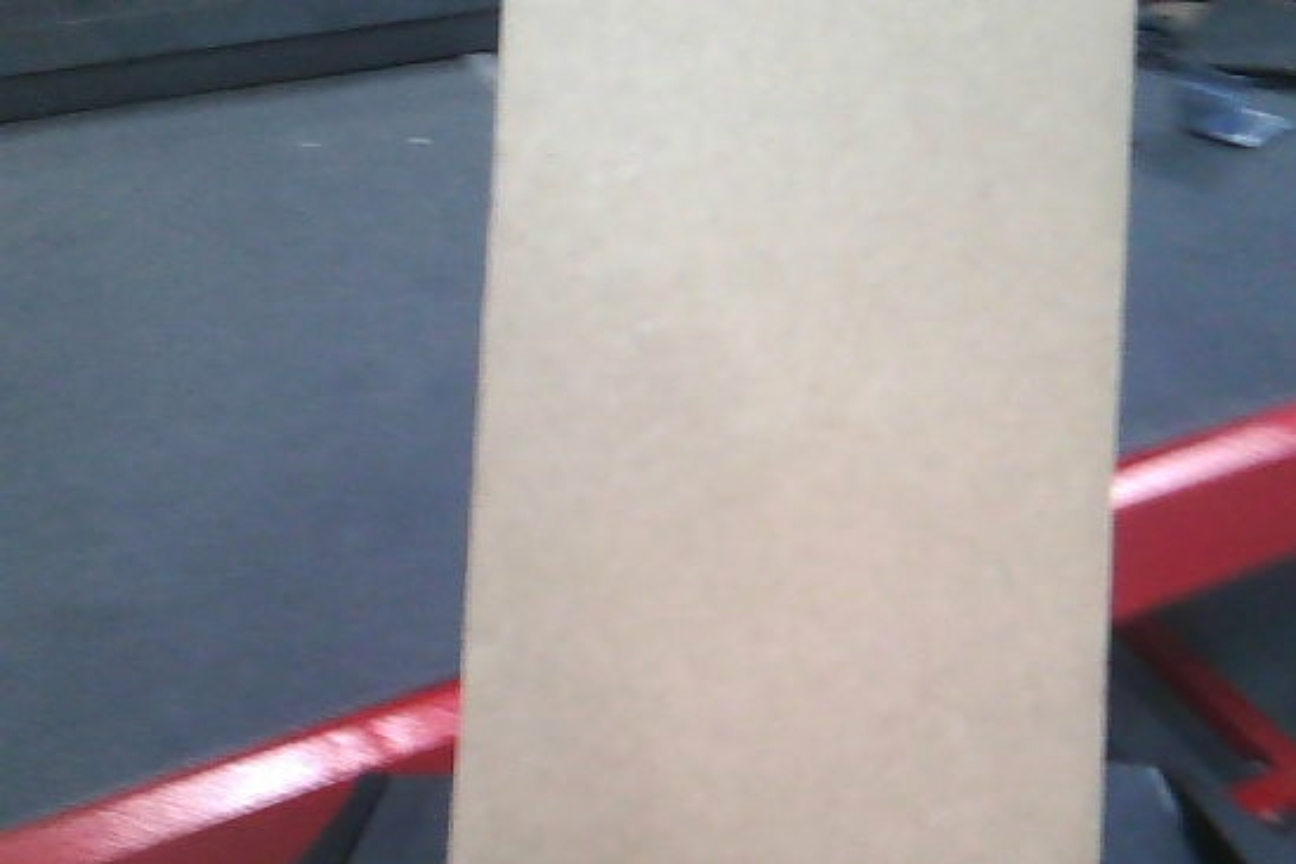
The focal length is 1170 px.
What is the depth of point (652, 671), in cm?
8.2
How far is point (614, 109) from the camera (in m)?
0.086
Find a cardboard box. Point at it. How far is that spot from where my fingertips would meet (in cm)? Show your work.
Where the fingertips would meet: at (755, 820), depth ≈ 12.0 cm
Cardboard box: at (792, 520), depth ≈ 8.3 cm
Forward = object depth - fingertip depth = 8.3 - 12.0 = -3.7 cm
Right of the fingertips ≈ 0.3 cm
Down from the fingertips ≈ -3.1 cm
Straight-line distance = √(forward² + right² + down²) = √((-3.7)² + 0.3² + (-3.1)²) = 4.8 cm
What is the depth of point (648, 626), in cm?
8.3
